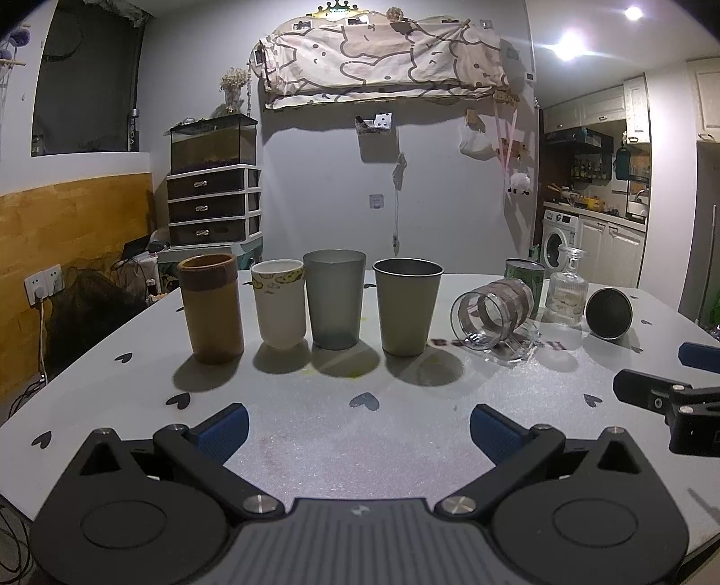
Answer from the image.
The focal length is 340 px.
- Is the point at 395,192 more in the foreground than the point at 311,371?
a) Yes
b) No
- b
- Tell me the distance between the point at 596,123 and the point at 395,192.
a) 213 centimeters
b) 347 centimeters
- a
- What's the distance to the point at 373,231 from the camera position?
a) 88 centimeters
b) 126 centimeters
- b
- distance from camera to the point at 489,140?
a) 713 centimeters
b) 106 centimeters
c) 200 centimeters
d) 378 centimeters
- b
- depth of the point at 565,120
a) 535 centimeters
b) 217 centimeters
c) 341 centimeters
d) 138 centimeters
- b
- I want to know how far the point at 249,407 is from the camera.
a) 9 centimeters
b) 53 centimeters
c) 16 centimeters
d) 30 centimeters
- d
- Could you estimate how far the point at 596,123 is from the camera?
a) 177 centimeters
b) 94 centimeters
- a
